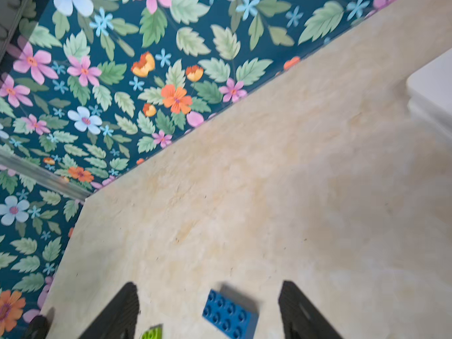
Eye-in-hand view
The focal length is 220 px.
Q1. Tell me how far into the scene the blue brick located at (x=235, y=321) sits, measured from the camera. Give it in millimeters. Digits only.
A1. 249

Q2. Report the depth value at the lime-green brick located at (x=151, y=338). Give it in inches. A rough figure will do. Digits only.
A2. 13

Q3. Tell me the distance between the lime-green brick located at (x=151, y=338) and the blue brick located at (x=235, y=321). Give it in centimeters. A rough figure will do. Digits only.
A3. 15

